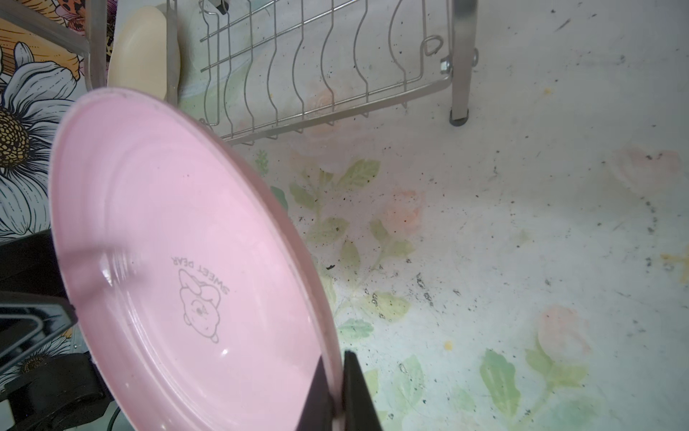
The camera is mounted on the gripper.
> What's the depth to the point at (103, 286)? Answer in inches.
6.1 inches.
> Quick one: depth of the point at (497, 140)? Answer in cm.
21.4 centimeters.
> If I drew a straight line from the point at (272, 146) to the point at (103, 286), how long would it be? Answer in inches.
8.8 inches.
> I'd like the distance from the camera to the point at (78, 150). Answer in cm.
11.6 centimeters.
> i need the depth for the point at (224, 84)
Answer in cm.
35.9 centimeters.
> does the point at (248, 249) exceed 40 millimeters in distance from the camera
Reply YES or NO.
YES.
